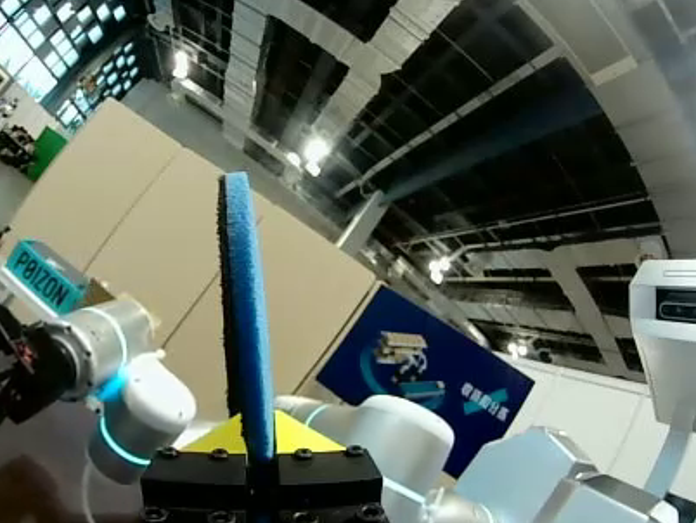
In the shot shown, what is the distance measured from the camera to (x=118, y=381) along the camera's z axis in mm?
355

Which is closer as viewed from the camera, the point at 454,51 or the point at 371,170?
the point at 454,51

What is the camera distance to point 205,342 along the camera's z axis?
2.005 m

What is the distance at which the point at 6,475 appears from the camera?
0.341 metres

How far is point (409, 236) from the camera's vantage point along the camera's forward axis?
869.1 cm

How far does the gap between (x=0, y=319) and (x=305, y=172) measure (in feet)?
28.466

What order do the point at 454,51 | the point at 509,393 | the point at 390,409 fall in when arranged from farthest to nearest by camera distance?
the point at 454,51 → the point at 509,393 → the point at 390,409

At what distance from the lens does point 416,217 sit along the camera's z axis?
8.319m

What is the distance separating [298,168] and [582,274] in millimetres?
6563

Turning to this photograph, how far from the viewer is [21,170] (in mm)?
4986

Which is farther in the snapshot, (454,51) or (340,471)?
(454,51)

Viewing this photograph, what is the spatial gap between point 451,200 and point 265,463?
7.616m

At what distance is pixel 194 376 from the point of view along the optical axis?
196.2 cm

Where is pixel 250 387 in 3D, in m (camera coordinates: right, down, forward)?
(-0.024, 0.033, 0.088)

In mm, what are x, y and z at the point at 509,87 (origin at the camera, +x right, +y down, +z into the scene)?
(2374, -2363, 4353)

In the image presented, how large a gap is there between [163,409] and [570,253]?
21.571 ft

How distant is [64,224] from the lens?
1846 millimetres
